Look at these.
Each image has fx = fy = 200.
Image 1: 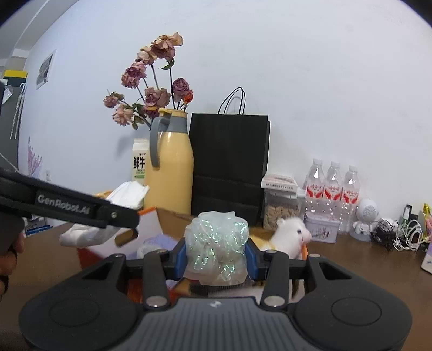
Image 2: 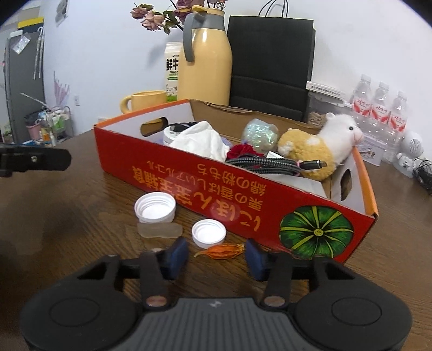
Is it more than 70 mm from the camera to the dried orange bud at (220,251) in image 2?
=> Yes.
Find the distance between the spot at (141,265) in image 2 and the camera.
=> The image puts the spot at (141,265) in image 2 at a depth of 79 mm.
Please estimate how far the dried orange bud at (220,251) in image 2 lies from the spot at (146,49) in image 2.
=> The distance from the dried orange bud at (220,251) in image 2 to the spot at (146,49) in image 2 is 964 mm.
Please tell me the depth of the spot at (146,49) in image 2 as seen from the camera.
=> The spot at (146,49) in image 2 appears at a camera distance of 709 mm.
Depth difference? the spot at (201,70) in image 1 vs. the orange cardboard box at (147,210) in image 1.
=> The spot at (201,70) in image 1 is more remote from the camera than the orange cardboard box at (147,210) in image 1 by 252 mm.
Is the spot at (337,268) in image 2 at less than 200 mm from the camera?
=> Yes.
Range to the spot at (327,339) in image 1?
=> The distance from the camera to the spot at (327,339) in image 1 is 35 mm.
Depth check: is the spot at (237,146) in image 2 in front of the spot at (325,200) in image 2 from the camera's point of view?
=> No.
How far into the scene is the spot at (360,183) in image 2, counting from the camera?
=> Seen from the camera, the spot at (360,183) in image 2 lies at a depth of 165 mm.
